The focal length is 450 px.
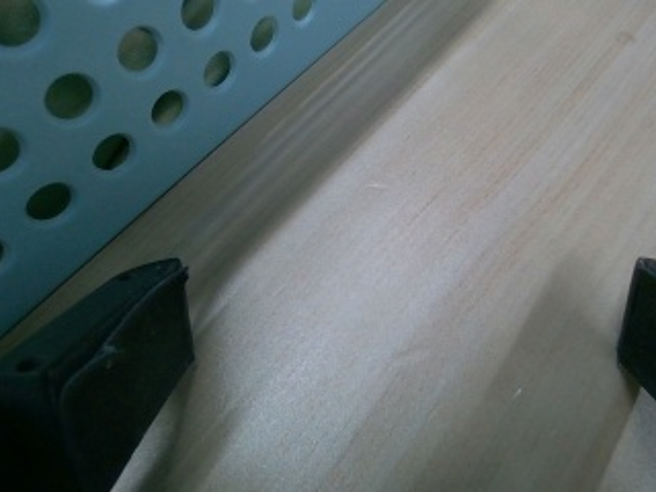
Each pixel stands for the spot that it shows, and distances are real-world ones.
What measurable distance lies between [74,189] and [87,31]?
0.03 metres

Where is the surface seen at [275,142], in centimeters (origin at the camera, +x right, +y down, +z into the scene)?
(-1.4, -2.9, 12.4)

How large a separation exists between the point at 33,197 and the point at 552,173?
0.12 m

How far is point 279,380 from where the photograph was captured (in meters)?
0.10

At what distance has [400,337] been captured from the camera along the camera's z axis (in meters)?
0.10

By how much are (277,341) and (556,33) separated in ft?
0.43

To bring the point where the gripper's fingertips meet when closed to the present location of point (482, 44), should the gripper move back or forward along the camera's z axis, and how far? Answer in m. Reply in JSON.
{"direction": "forward", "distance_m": 0.025}

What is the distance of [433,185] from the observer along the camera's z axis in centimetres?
11.5

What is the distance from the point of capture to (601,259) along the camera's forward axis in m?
0.10

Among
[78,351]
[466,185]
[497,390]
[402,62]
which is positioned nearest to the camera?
[78,351]

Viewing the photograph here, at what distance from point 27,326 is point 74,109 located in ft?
0.16

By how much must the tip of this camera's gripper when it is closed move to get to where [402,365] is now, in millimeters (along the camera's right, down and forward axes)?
(-2, 18, -17)

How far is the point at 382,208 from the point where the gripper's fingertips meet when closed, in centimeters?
1.8

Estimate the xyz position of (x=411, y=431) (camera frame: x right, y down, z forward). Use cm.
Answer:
(1.7, 3.8, 8.9)

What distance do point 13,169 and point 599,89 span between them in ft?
0.48

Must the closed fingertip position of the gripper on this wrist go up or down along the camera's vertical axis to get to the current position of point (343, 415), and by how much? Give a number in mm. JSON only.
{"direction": "down", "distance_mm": 27}

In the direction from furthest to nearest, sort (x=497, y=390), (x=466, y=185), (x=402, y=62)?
(x=402, y=62), (x=466, y=185), (x=497, y=390)

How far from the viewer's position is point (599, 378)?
0.298ft

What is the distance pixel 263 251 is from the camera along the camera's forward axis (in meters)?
0.11

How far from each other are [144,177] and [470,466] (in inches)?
3.68

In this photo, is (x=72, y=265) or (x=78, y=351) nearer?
(x=78, y=351)

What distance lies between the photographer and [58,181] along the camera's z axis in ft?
0.29

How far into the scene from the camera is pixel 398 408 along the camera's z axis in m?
0.09

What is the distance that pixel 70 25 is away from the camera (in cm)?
7.3

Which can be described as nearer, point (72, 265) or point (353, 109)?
point (72, 265)

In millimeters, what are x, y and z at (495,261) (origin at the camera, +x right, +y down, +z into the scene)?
(40, 4, 104)

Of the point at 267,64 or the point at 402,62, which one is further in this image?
the point at 402,62
